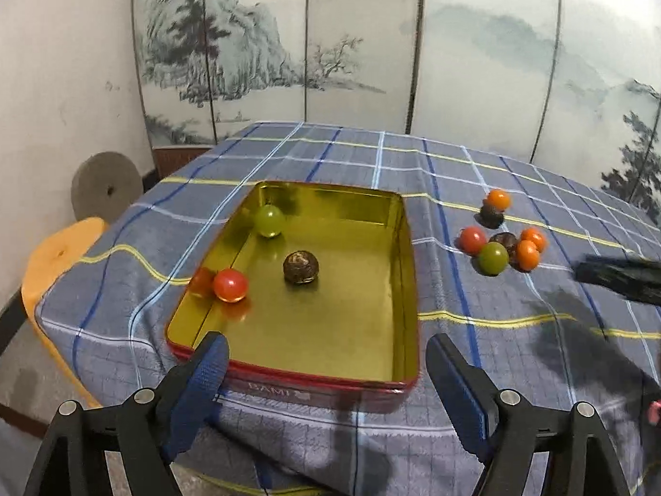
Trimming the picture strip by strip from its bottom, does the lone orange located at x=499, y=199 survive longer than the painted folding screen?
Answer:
no
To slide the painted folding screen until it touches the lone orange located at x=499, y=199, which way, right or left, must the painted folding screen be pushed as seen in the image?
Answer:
right
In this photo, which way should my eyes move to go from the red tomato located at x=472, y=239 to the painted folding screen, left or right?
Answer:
left
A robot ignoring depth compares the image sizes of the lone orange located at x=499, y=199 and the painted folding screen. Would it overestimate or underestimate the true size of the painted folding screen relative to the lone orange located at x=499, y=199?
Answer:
underestimate
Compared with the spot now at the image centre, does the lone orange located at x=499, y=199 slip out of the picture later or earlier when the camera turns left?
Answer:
earlier
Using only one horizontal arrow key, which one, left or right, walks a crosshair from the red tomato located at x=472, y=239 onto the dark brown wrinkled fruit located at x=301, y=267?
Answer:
left
